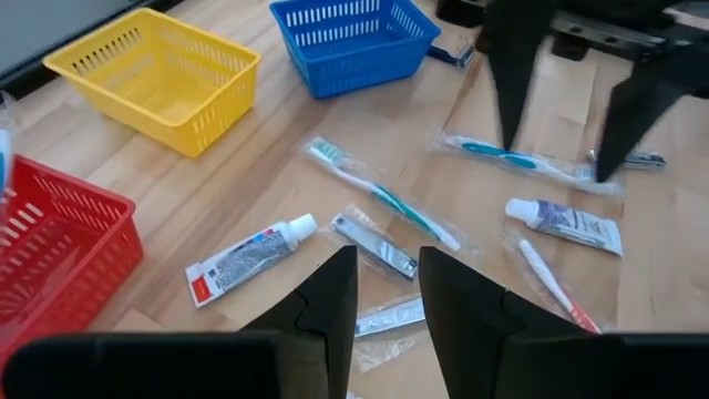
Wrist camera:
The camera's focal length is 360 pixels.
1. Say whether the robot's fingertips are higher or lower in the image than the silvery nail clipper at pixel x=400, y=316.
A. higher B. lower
A. higher
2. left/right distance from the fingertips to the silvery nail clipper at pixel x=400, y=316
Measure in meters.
right: 0.020 m
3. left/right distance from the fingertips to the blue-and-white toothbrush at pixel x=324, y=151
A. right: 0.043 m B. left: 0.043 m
B. left: 0.043 m
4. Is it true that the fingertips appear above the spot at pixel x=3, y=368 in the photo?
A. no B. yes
B. yes
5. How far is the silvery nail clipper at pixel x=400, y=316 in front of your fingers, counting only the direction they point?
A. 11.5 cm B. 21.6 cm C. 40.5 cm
A. 11.5 cm
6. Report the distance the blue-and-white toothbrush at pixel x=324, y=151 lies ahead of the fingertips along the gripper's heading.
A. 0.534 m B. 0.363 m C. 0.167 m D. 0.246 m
D. 0.246 m
